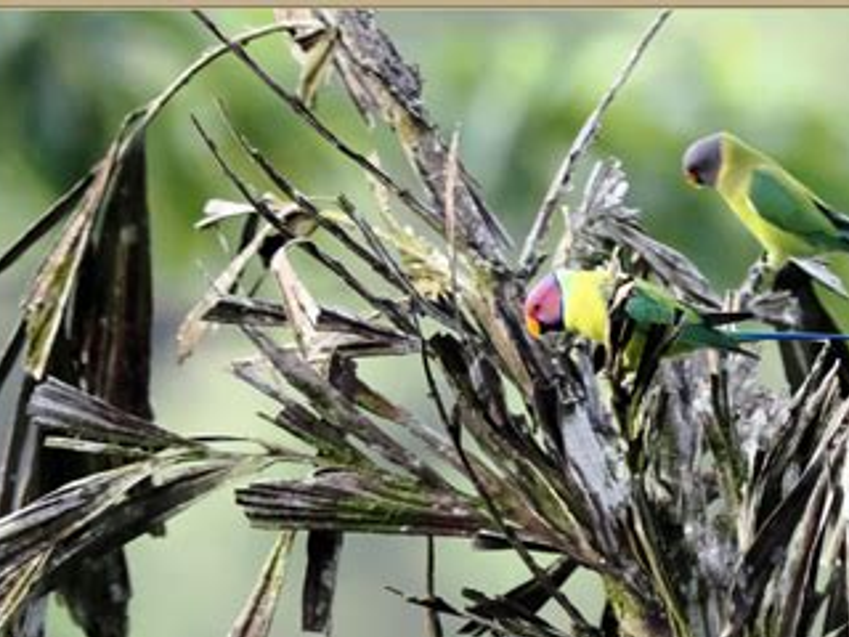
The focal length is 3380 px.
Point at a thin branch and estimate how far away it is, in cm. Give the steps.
Pixel: (579, 152)
Edges: (518, 277), (664, 11)
Apparent span = sqrt((664 - 518)^2 + (277 - 11)^2) = 303 px
Physical span ≈ 24.2 cm
Distance from the camera = focal length * physical span / apparent span = 3380 * 24.2 / 303 = 270.0 cm
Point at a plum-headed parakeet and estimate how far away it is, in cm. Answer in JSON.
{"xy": [653, 311], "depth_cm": 258.9}
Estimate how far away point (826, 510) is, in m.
2.426
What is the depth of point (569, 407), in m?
2.575
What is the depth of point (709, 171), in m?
3.046
